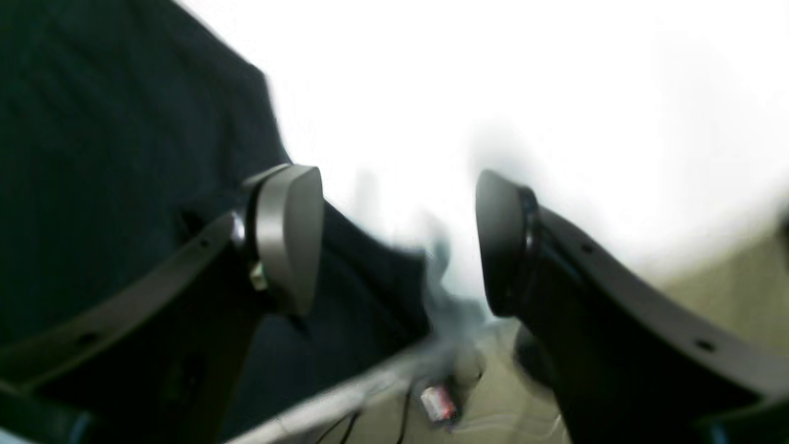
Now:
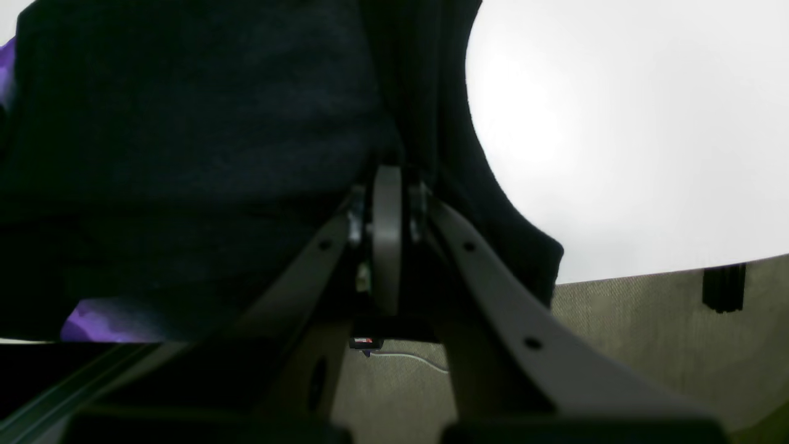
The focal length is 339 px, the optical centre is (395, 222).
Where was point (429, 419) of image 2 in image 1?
out of view
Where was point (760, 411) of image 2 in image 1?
out of view
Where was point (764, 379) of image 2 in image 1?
out of view
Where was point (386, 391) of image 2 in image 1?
out of view
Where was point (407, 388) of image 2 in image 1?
out of view
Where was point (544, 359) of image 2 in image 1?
on the gripper
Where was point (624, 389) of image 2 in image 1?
on the gripper
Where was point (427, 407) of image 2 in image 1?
out of view
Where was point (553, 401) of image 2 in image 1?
on the gripper
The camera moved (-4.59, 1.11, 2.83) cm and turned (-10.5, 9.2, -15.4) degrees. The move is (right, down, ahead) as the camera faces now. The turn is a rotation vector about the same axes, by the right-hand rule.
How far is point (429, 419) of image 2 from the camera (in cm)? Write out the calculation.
Same point in image 1: out of view, so can't triangulate
Depth by eye ~ 104.7 cm
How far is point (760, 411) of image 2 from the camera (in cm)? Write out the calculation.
Same point in image 1: out of view, so can't triangulate
Depth by eye ~ 91.2 cm
